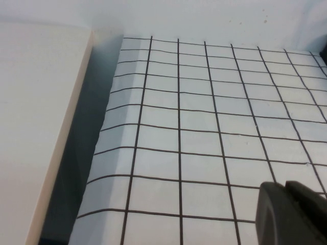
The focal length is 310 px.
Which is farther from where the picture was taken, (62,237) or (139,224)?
(62,237)

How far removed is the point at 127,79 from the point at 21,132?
18.5cm

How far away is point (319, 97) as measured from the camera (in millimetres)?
531

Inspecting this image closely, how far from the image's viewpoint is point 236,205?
1.149 feet

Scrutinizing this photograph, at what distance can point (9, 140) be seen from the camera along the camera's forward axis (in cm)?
35.9

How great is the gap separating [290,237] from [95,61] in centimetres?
59.9

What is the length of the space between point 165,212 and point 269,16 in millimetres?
440

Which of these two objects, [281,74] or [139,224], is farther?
[281,74]

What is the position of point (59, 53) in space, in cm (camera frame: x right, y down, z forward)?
(-17.2, -11.9, 51.3)

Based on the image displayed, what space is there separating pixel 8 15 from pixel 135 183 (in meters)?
0.417

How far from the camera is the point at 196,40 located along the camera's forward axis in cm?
61.3

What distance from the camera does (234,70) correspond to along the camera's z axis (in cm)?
56.1

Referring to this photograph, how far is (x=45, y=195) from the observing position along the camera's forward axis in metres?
0.325

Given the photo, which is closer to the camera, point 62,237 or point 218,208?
point 218,208

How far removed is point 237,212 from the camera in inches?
13.54

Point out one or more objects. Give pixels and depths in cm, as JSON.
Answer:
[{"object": "beige slab", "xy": [35, 116], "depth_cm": 39.2}]

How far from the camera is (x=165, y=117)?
17.25 inches

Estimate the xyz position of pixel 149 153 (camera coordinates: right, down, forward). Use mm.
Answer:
(-20, 35, 386)
